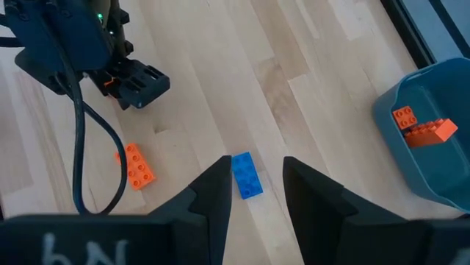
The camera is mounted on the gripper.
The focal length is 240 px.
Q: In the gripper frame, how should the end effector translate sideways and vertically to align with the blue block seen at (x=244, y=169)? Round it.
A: right 1cm, down 12cm
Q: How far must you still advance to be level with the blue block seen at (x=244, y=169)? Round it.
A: 22cm
